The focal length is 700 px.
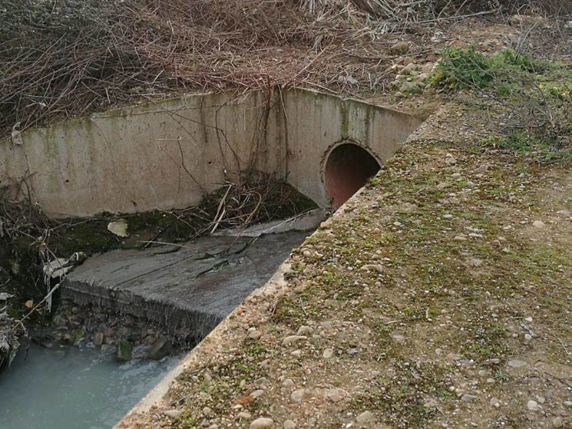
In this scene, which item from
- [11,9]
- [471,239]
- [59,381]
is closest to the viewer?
[471,239]

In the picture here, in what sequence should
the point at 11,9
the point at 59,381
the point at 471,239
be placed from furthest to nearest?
the point at 11,9 → the point at 59,381 → the point at 471,239

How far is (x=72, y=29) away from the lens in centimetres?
867

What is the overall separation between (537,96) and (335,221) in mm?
3081

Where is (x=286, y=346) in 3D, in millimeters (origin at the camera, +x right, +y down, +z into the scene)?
(4, 761, 4009)

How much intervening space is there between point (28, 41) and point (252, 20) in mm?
3313

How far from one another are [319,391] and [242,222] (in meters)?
5.70

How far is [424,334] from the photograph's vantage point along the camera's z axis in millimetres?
4037

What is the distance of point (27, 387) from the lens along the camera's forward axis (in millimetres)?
6623

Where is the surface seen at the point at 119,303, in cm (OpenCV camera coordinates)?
(-181, 97, 754)

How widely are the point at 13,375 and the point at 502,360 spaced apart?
492 centimetres

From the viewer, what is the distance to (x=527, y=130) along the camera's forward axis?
654cm

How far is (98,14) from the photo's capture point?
29.5ft

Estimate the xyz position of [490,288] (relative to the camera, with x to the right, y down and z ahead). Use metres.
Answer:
(1.29, 0.47, 4.41)

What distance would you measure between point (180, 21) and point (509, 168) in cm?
594

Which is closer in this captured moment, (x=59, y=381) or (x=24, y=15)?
(x=59, y=381)

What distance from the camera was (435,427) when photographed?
3.41 meters

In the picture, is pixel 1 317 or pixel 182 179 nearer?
pixel 1 317

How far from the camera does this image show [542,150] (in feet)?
20.3

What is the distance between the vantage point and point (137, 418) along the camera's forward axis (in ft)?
11.7

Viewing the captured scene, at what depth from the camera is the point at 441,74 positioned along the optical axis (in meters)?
8.10

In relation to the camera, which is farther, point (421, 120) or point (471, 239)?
point (421, 120)

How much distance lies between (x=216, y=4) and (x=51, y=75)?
304 cm
